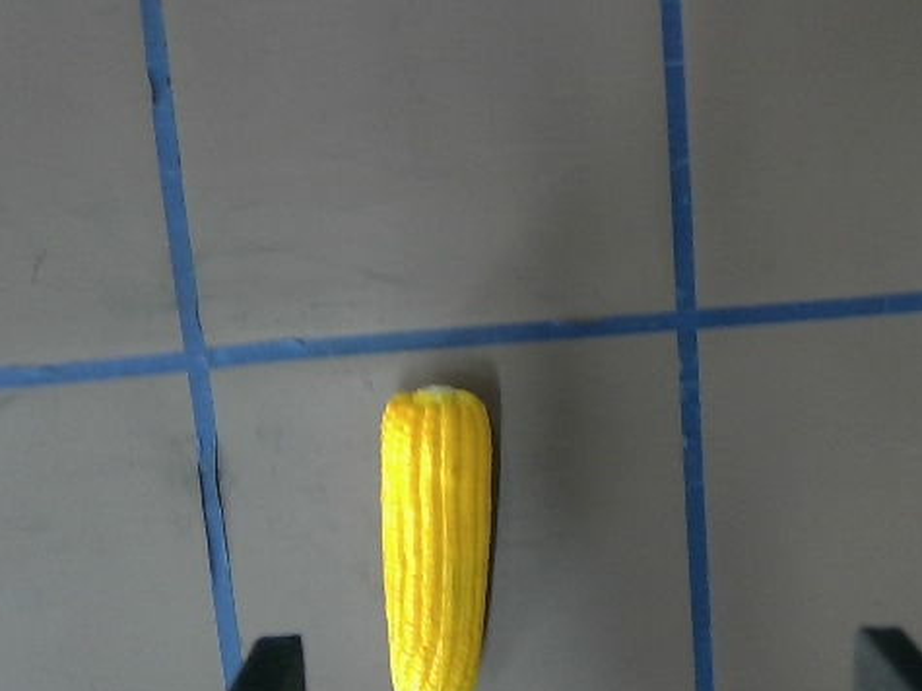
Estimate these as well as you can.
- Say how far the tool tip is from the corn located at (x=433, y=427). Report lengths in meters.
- About 0.246 m straight-line.
